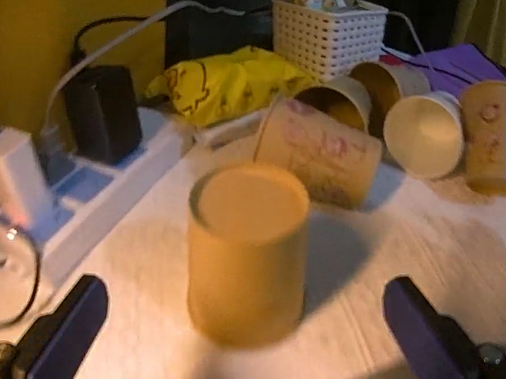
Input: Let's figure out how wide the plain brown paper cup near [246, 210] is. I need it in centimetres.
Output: It measures about 5.1 cm.
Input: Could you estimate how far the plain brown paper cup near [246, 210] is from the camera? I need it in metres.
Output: Close to 0.144 m.
